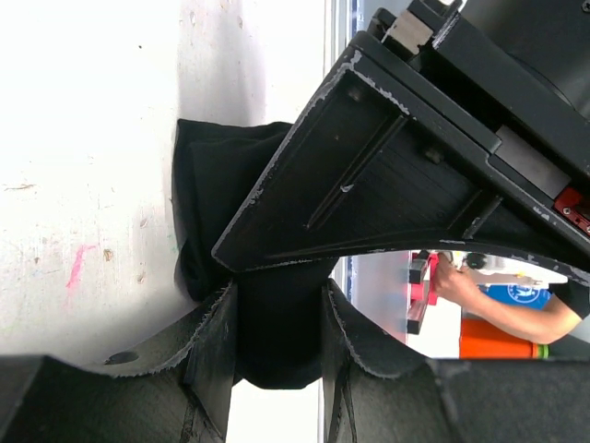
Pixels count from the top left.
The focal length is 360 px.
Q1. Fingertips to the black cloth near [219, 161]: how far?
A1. ~5.5 cm

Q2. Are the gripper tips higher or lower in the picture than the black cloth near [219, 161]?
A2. lower

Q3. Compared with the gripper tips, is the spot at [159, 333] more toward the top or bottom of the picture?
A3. bottom

